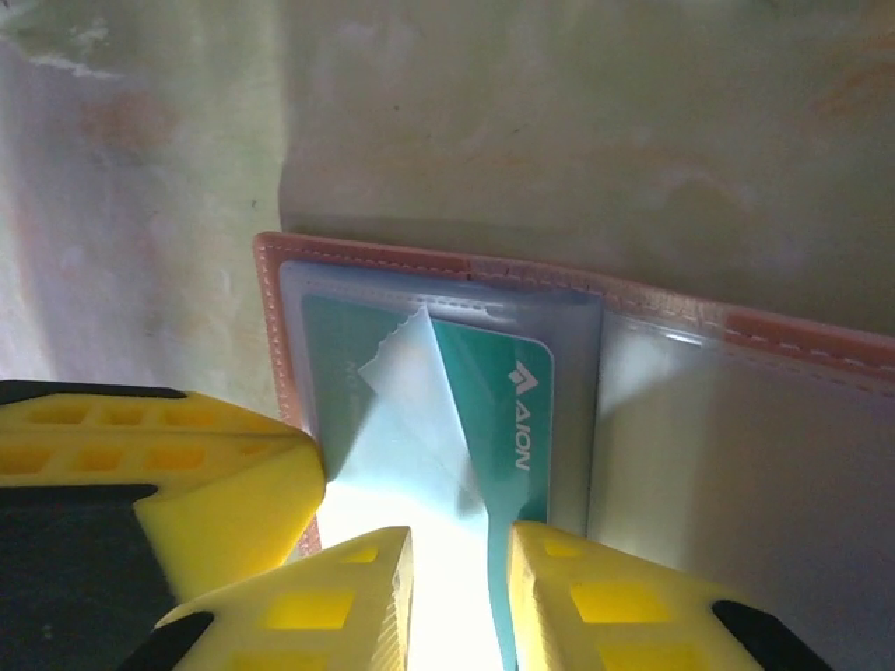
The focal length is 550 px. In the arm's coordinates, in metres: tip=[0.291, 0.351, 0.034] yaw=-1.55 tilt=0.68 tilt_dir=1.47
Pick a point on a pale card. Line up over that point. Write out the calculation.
Pale card: at (406, 435)
Going straight down, the gripper lands at: (485, 527)
Gap right in the image ≈ -0.017 m
Gap up in the image ≈ 0.014 m
Image right, in the arm's axes = (cos(yaw), sin(yaw)) = (cos(-1.55), sin(-1.55)) = (0.021, -1.000)
Image up, in the arm's axes = (-sin(yaw), cos(yaw)) = (1.000, 0.021)
Move = gap right × image right + gap up × image up = -0.017 × (0.021, -1.000) + 0.014 × (1.000, 0.021) = (0.014, 0.017) m
Goal = tip + move = (0.291, 0.351) + (0.014, 0.017) = (0.305, 0.368) m
Length of the move = √(0.014² + 0.017²) = 0.022 m
Lined up to begin with (within 0.02 m)? 0.022 ≥ 0.02, so no
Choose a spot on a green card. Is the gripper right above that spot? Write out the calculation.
Green card: at (490, 379)
Going straight down, the gripper lands at: (485, 527)
Gap right in the image ≈ 0.002 m
Gap up in the image ≈ 0.031 m
Image right, in the arm's axes = (cos(yaw), sin(yaw)) = (cos(-1.55), sin(-1.55)) = (0.021, -1.000)
Image up, in the arm's axes = (-sin(yaw), cos(yaw)) = (1.000, 0.021)
Move = gap right × image right + gap up × image up = 0.002 × (0.021, -1.000) + 0.031 × (1.000, 0.021) = (0.031, -0.001) m
Goal = tip + move = (0.291, 0.351) + (0.031, -0.001) = (0.322, 0.350) m
Length of the move = √(0.031² + (-0.001)²) = 0.031 m
Lined up (within 0.02 m)? 0.031 ≥ 0.02, so no
